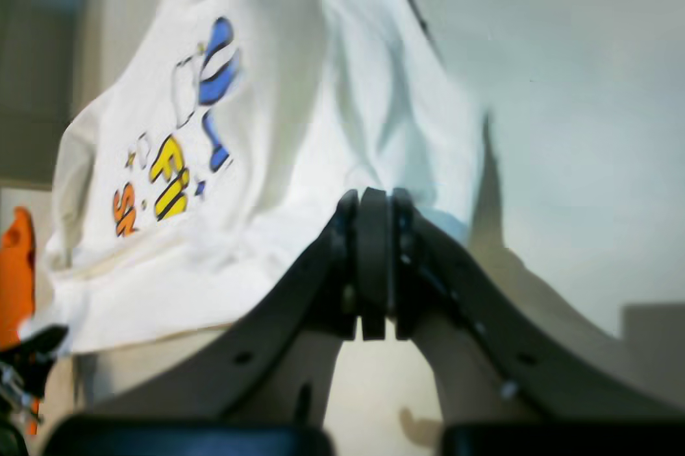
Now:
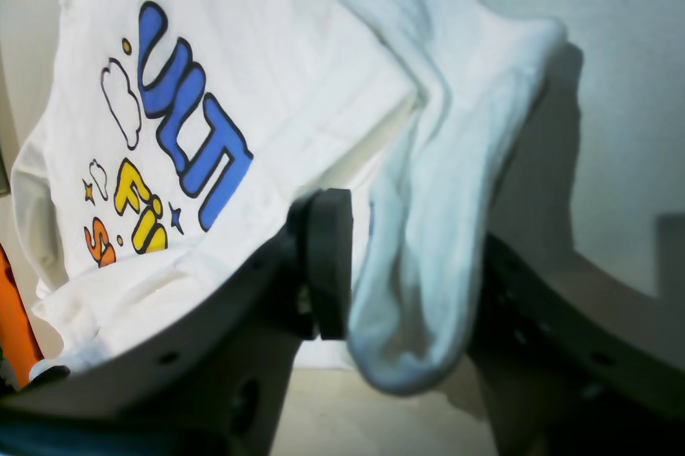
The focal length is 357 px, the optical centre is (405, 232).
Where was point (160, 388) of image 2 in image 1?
on the gripper
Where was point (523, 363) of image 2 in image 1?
on the gripper
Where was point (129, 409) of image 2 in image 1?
on the gripper
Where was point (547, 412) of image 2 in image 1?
on the gripper
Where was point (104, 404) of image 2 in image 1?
on the gripper
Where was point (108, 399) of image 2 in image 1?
on the gripper
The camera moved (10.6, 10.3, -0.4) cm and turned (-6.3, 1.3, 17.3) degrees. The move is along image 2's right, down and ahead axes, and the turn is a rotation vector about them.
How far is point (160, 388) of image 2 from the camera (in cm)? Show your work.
In image 1: it moves with the camera, so can't triangulate
Estimated depth ~ 5.0 cm
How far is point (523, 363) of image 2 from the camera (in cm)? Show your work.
In image 1: it moves with the camera, so can't triangulate
Estimated depth ~ 7.0 cm
